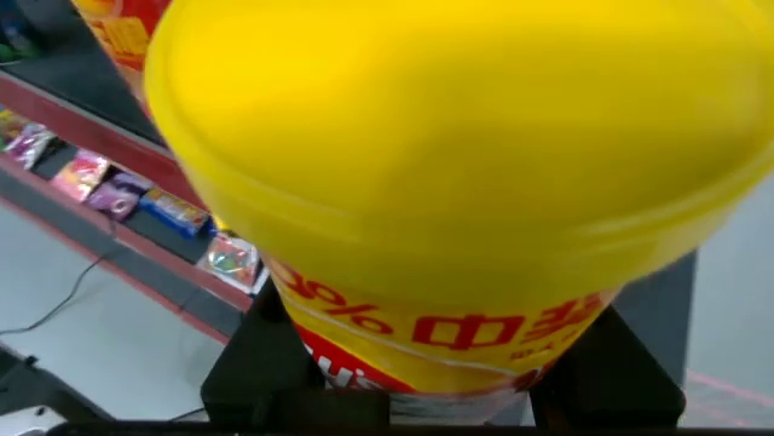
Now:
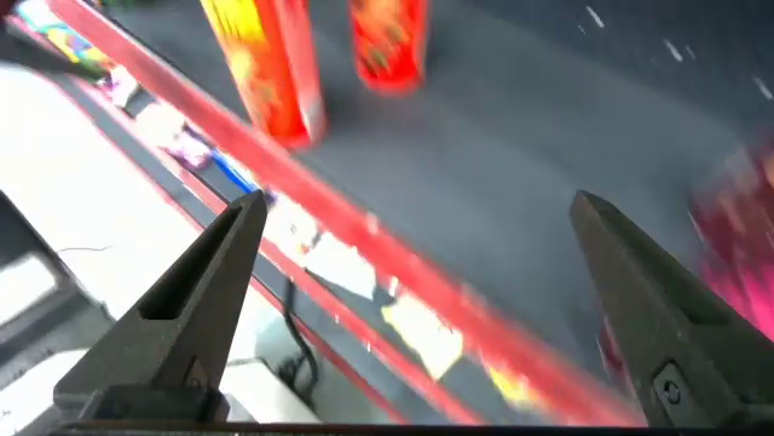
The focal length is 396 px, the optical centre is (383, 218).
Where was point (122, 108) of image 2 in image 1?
[31, 170]
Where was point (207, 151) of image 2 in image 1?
[131, 197]
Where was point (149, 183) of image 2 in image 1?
[77, 248]
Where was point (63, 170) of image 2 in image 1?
out of view
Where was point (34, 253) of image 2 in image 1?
out of view
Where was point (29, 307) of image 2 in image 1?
out of view
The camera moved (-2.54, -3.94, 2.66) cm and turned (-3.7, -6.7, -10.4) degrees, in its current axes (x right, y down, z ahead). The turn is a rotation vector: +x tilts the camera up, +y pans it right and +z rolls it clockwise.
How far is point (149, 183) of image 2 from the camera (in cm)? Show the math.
In image 1: (77, 248)
Lens distortion: small
Without the rotation = (77, 248) rotated by (3.7, 6.7, 10.4) degrees = (146, 174)
Shift in y = 174 - 183 = -9 px, too small to triangulate
Depth ≈ 146.9 cm
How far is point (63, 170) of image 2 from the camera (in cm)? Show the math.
In image 1: out of view, so can't triangulate
Depth ≈ 152.4 cm
